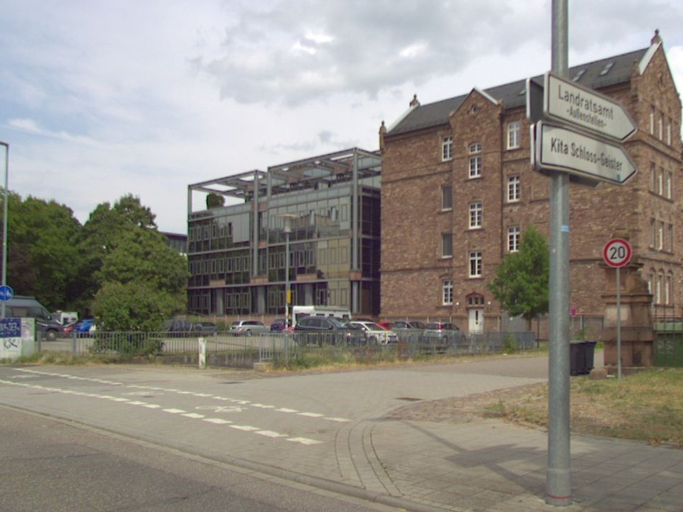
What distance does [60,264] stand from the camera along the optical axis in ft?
236

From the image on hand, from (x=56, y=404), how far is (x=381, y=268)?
50.3 meters

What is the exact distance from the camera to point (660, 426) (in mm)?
9337

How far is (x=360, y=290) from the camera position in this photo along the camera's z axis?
64144 millimetres

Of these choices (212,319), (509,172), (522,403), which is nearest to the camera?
(522,403)

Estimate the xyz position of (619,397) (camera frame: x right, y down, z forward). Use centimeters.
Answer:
(496, 245, 1239)

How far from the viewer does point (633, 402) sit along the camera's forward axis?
12.0 meters

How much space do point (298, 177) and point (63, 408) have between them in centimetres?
6580

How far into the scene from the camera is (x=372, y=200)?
6560 centimetres

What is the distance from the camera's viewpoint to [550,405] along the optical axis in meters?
11.9

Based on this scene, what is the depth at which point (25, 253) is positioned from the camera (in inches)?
2723

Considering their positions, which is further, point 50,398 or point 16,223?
point 16,223

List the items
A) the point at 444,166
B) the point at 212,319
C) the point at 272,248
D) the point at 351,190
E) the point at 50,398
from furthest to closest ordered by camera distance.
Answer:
1. the point at 212,319
2. the point at 272,248
3. the point at 351,190
4. the point at 444,166
5. the point at 50,398

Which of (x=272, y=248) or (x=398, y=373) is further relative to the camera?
(x=272, y=248)

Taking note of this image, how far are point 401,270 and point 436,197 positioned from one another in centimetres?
669

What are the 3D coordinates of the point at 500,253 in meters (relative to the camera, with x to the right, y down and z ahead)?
(12.16, -0.18, 53.82)

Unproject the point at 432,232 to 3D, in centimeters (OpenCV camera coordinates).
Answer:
(753, -186, 5859)

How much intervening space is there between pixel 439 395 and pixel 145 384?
7492mm

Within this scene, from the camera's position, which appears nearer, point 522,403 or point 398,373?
point 522,403

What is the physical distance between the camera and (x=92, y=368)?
22991 millimetres

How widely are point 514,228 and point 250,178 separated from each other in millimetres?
31737

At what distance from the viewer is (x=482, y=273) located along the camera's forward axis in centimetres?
5421

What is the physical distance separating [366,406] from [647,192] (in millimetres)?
41646
